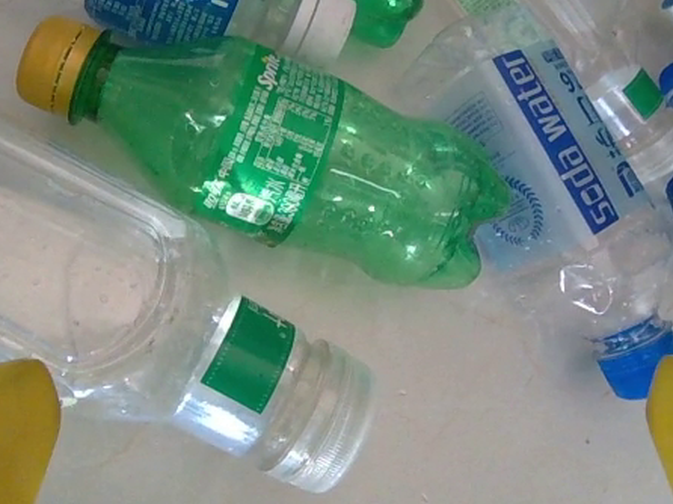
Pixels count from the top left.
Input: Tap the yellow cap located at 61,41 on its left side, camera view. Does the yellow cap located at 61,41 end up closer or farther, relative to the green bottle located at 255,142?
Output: closer
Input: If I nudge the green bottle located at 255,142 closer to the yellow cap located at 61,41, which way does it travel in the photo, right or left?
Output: left
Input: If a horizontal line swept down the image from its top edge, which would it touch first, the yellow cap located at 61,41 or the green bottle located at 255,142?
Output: the yellow cap
